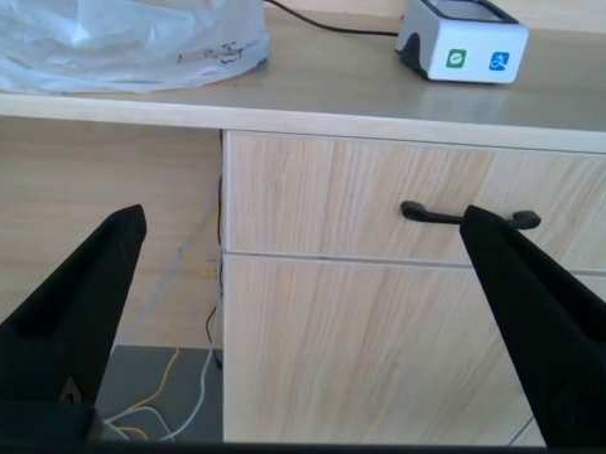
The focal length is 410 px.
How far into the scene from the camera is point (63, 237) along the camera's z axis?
0.949m

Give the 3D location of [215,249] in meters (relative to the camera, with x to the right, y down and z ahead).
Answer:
(-0.214, 0.054, 0.978)

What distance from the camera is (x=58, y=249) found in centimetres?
97.0

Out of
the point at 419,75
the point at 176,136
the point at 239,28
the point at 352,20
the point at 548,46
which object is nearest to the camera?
the point at 239,28

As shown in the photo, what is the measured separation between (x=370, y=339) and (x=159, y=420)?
791mm

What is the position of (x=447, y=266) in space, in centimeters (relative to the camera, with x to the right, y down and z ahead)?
(14.5, 4.1, 42.9)

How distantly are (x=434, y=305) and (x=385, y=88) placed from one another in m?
0.245

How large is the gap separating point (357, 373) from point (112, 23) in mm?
475

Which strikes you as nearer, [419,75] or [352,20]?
[419,75]

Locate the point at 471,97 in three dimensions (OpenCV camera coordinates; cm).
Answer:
(14.5, -11.2, 36.8)

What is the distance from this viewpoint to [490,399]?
0.601 meters

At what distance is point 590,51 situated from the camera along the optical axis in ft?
1.718

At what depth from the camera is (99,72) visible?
287 millimetres

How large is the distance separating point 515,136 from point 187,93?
10.32 inches

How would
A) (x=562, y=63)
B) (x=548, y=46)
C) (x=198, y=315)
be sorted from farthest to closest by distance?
1. (x=198, y=315)
2. (x=548, y=46)
3. (x=562, y=63)

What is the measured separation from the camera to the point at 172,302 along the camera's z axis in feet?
3.553

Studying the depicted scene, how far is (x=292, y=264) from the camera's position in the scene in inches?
16.45

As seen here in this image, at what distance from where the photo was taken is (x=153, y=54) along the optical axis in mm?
294

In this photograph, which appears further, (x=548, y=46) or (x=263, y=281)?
(x=548, y=46)

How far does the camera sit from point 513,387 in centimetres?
58.5

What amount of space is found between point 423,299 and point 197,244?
637 millimetres

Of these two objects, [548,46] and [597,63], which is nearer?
[597,63]
